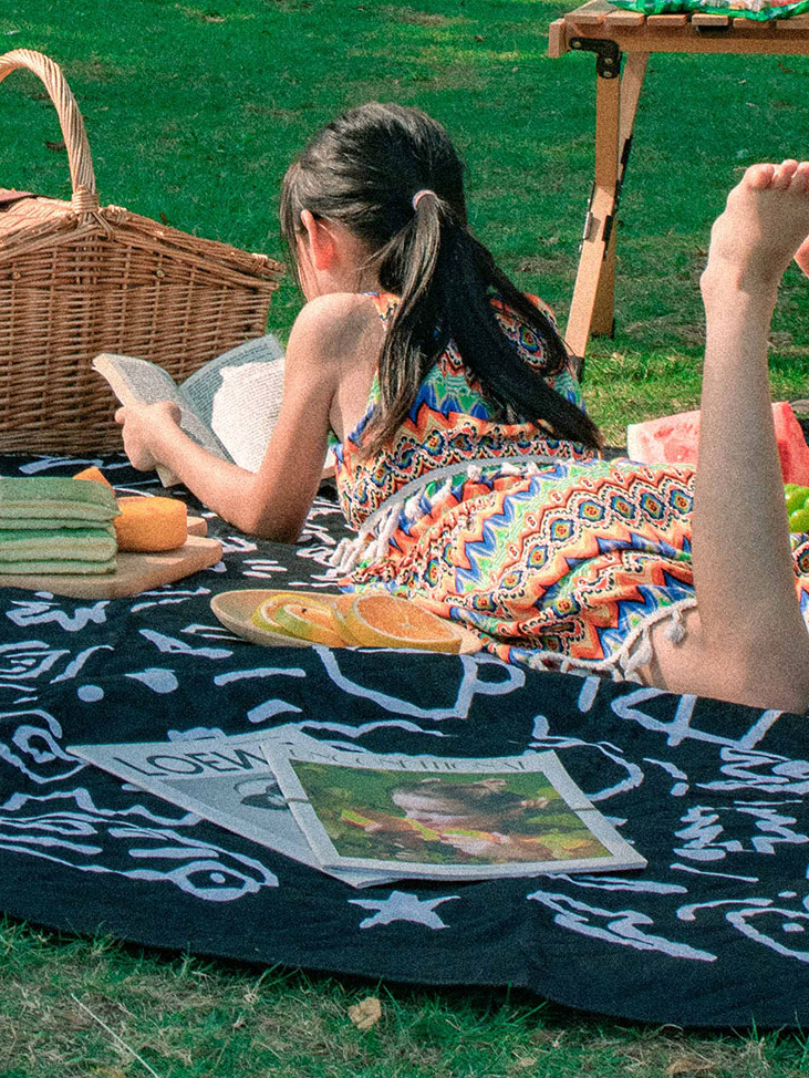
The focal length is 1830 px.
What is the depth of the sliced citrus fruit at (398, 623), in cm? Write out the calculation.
Edge pixels: (342, 623), (473, 633)
Real size: about 23.9 cm
Apparent size = sqrt((473 - 342)^2 + (633 - 623)^2) = 131 px
Distance from the camera = focal length * real size / apparent size = 1830 * 23.9 / 131 = 333.9 cm
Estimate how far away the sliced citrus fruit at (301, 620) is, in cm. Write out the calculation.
Edge pixels: (251, 619), (347, 632)
Real size: about 17.8 cm
Apparent size = sqrt((347 - 251)^2 + (632 - 619)^2) = 97 px
Distance from the camera = focal length * real size / apparent size = 1830 * 17.8 / 97 = 335.8 cm
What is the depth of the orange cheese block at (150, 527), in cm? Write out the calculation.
Edge pixels: (113, 524), (187, 524)
Real size: about 15.4 cm
Apparent size = 187 - 113 = 74 px
Distance from the camera = focal length * real size / apparent size = 1830 * 15.4 / 74 = 380.8 cm
